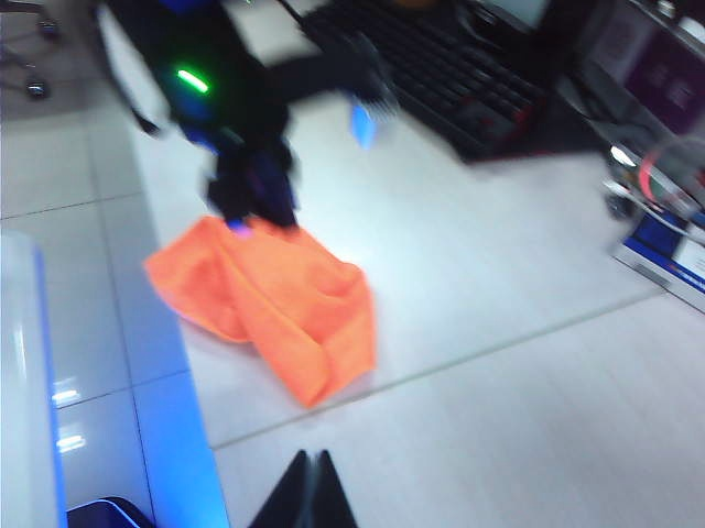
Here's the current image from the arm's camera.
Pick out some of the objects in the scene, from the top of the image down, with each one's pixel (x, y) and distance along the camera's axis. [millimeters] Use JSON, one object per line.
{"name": "black keyboard", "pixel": [451, 85], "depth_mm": 656}
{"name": "office chair", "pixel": [35, 87], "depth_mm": 1850}
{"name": "orange cloth", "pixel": [307, 311], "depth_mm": 441}

